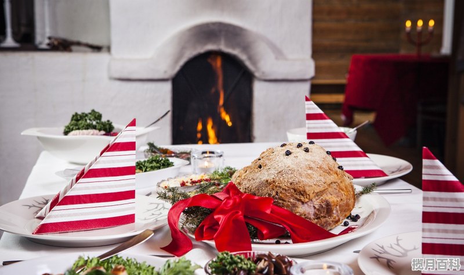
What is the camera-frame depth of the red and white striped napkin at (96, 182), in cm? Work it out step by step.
Edge pixels: (33, 234), (136, 133)
Real size parallel to the image plane: about 25.7 cm
Size in pixels = sqrt((136 - 33)^2 + (234 - 133)^2) = 144 px
Focal length: about 480 px
Depth = focal length * real size / size in pixels = 480 * 25.7 / 144 = 85.7 cm
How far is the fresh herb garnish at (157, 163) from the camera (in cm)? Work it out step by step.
Edge pixels: (135, 169), (173, 162)
Real size parallel to the image plane: about 10.3 cm
Size in pixels = sqrt((173 - 135)^2 + (169 - 162)^2) = 39 px
Depth = focal length * real size / size in pixels = 480 * 10.3 / 39 = 126.8 cm
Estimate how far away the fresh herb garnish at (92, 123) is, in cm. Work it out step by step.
Edge pixels: (63, 128), (114, 126)
Real size parallel to the image plane: about 16.6 cm
Size in pixels = sqrt((114 - 63)^2 + (128 - 126)^2) = 51 px
Depth = focal length * real size / size in pixels = 480 * 16.6 / 51 = 156.2 cm
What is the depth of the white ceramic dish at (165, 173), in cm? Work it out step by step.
Edge pixels: (136, 182), (188, 162)
Real size parallel to the image plane: about 14.3 cm
Size in pixels = sqrt((188 - 136)^2 + (182 - 162)^2) = 56 px
Depth = focal length * real size / size in pixels = 480 * 14.3 / 56 = 122.6 cm
